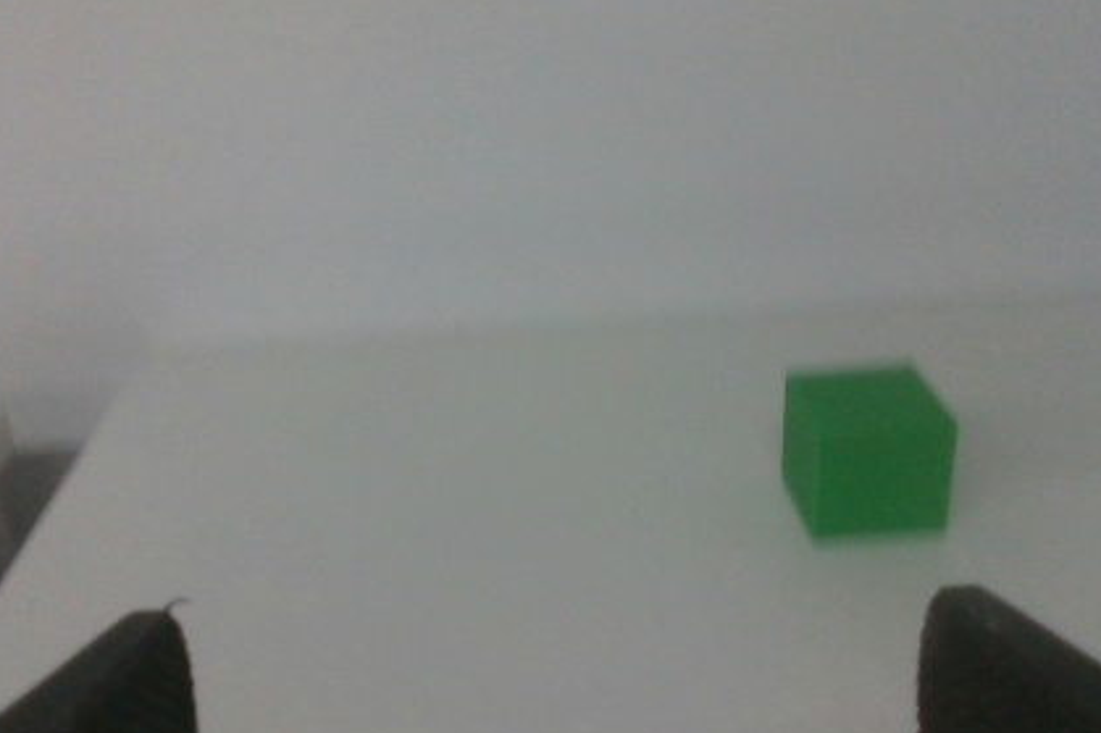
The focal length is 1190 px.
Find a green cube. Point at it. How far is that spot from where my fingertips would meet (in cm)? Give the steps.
Where the fingertips would meet: at (568, 672), depth ≈ 11.9 cm
Green cube: at (871, 424), depth ≈ 44.0 cm
Ahead = object depth - fingertip depth = 44.0 - 11.9 = 32.1 cm
Right of the fingertips ≈ 12.2 cm
Down from the fingertips ≈ -1.5 cm
Distance = sqrt(ahead^2 + right^2 + down^2) = sqrt(32.1^2 + 12.2^2 + (-1.5)^2) = 34.4 cm
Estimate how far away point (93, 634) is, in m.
0.44
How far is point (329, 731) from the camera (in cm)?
38.4
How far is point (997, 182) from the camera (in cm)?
61.4
